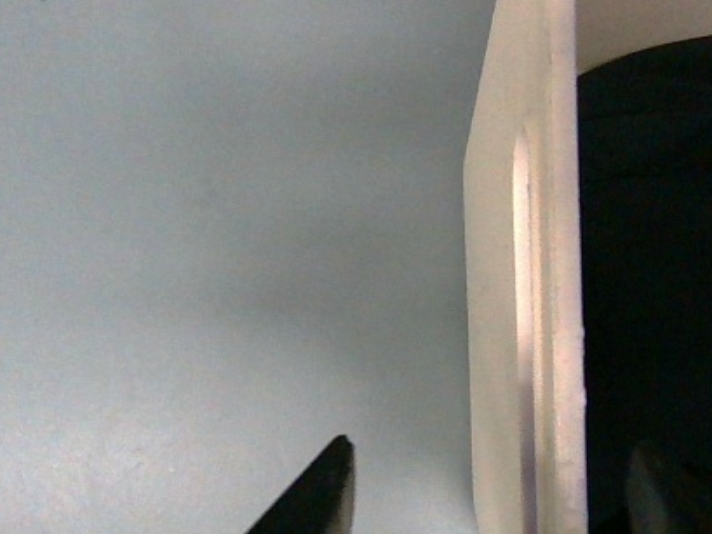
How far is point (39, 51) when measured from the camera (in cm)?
31.4

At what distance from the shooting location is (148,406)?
0.292m

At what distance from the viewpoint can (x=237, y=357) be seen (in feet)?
0.960

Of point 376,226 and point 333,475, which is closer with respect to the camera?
point 333,475

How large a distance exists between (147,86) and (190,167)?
3.9 cm

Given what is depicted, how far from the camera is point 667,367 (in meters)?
0.247

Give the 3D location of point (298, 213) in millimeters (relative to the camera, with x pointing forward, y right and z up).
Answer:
(299, -24, 22)

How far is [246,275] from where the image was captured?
0.297 meters

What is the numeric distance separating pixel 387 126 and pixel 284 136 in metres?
0.044

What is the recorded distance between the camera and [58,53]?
12.32 inches

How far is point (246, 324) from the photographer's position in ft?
0.966

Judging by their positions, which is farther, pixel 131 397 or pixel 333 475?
pixel 131 397

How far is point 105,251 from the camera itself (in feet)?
0.990

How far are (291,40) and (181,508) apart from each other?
0.662ft

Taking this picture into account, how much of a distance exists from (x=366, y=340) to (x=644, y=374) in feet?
0.367

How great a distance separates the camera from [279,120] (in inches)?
11.99

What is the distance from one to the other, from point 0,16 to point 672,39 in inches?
10.78

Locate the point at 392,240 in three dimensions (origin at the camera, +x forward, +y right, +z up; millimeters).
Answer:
(295, 16, 11)

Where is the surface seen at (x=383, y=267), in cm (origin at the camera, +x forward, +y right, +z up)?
(29.4, 1.2, 0.0)

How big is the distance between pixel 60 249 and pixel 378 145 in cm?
14.0

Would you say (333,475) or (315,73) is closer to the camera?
(333,475)
